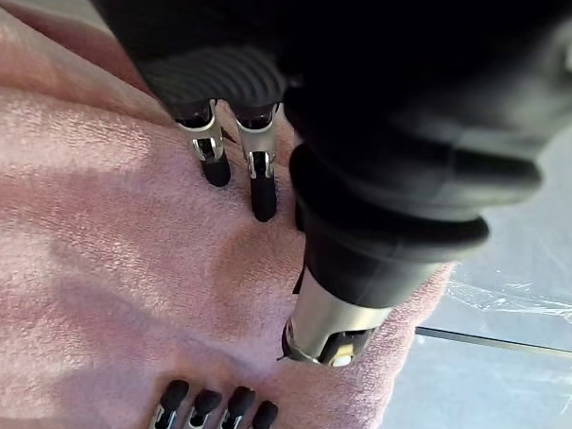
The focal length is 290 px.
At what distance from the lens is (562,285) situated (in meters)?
0.207

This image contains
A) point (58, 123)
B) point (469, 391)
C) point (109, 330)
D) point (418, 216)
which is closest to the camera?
point (418, 216)

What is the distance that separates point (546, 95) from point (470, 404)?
0.885ft

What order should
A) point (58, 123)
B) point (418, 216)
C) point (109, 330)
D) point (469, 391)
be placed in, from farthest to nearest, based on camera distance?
1. point (469, 391)
2. point (109, 330)
3. point (58, 123)
4. point (418, 216)

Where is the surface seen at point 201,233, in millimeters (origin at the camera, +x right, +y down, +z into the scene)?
(-49, 12, 170)

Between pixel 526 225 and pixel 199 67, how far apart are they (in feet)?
0.732

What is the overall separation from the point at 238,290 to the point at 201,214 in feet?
0.170

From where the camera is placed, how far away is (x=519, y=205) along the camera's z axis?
0.182 metres

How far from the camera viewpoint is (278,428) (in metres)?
0.187

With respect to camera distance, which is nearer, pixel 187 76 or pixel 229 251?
pixel 187 76

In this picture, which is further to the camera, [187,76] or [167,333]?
[167,333]

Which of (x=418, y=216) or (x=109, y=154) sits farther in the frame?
(x=109, y=154)

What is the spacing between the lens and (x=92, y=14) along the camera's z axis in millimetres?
139

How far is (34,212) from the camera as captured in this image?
0.508 feet

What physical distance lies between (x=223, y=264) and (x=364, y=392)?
114mm

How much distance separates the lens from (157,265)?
0.169 m

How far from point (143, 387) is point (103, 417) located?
0.033 metres

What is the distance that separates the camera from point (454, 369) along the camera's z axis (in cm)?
20.5

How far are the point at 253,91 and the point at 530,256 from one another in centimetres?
22.9

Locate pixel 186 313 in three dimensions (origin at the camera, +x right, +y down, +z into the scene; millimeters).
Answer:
(-62, 62, 177)

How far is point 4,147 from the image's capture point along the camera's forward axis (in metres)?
0.144

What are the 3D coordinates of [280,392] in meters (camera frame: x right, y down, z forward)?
(-0.004, 0.119, 0.186)

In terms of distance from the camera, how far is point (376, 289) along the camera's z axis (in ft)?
0.197
